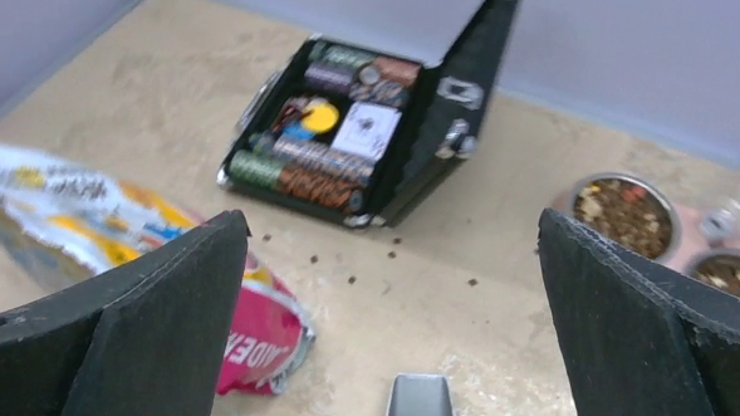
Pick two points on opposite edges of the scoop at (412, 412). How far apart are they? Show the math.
Real size: about 6.6 cm
Opposite edges: (387, 412), (452, 412)
Size in the image = 452 - 387 = 65 px
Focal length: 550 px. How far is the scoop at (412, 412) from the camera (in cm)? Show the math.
Depth = focal length * real size / size in the image = 550 * 6.6 / 65 = 55.8 cm
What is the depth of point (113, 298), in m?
0.09
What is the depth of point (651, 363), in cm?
8.1
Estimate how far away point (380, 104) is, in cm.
78.3
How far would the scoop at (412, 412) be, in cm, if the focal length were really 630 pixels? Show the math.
Depth = focal length * real size / size in the image = 630 * 6.6 / 65 = 64.0 cm
